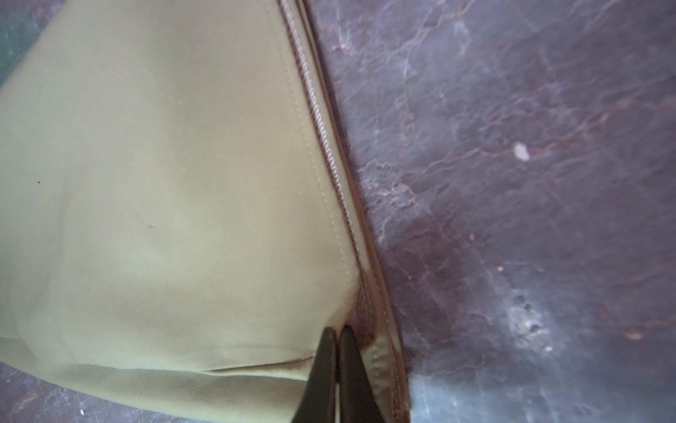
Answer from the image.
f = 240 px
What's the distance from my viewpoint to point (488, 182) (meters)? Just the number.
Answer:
0.088
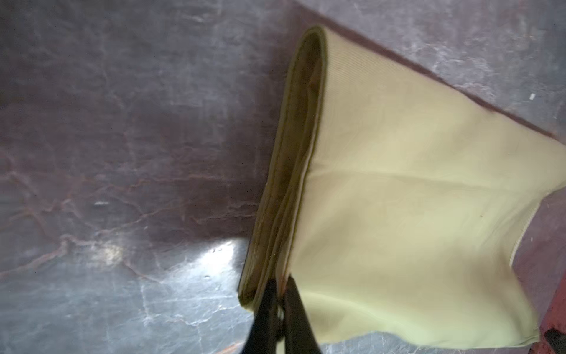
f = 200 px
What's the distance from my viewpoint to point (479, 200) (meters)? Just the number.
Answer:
0.180
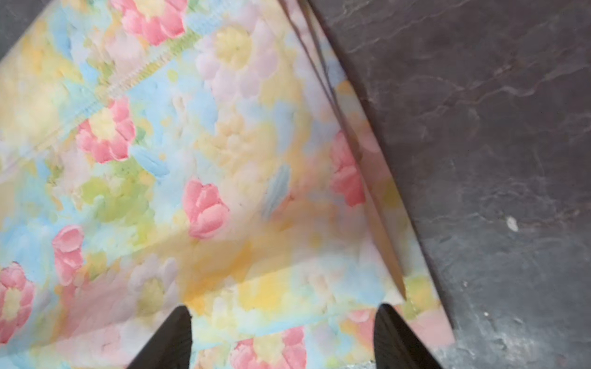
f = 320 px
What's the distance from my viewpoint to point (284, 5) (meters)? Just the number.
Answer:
0.155
